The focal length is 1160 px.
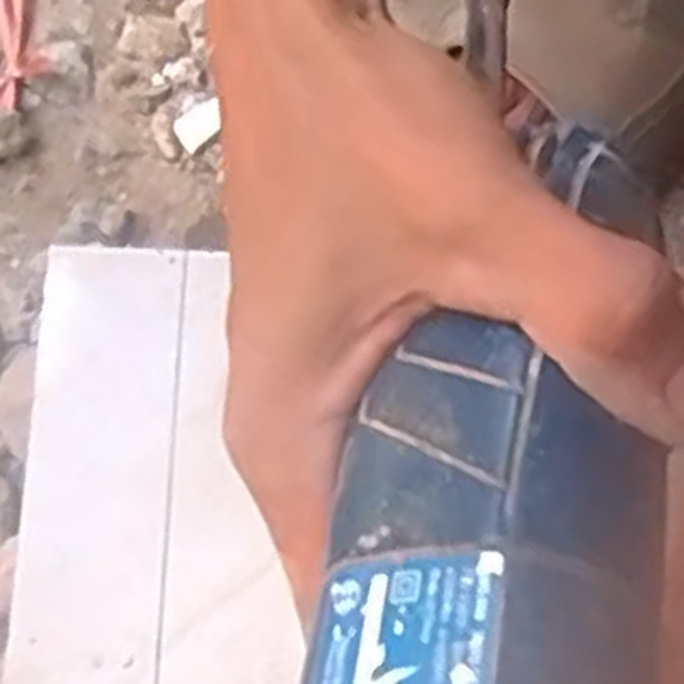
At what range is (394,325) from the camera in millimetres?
231

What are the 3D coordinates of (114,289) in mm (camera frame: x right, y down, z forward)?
(-92, -21, 461)

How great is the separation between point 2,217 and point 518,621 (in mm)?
451

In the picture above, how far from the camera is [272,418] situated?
0.234 meters

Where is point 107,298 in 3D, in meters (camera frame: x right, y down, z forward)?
(-0.094, -0.018, 0.460)

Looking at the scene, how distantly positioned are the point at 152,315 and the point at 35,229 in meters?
0.145

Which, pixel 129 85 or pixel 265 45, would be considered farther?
pixel 129 85

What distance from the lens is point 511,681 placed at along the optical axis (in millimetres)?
180

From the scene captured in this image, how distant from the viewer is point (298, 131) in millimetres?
241

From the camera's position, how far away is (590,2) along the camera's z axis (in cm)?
52.0

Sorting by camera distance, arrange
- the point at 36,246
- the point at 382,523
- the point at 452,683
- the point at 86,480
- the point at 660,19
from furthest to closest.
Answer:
the point at 36,246 > the point at 660,19 > the point at 86,480 > the point at 382,523 > the point at 452,683

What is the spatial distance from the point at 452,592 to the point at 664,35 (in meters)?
0.378

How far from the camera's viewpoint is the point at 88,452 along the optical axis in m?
0.442

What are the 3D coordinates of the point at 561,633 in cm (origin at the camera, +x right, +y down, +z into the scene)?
(3.5, 4.7, 18.6)

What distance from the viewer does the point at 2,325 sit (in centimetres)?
55.3

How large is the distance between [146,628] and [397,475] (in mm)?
245

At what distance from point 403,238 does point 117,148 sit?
39.5cm

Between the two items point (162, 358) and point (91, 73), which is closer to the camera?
point (162, 358)

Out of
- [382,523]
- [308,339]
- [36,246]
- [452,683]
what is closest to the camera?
[452,683]

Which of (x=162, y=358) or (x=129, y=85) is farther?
(x=129, y=85)

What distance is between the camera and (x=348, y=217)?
9.05 inches

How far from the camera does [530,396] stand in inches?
8.24

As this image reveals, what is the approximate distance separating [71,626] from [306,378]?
238 mm
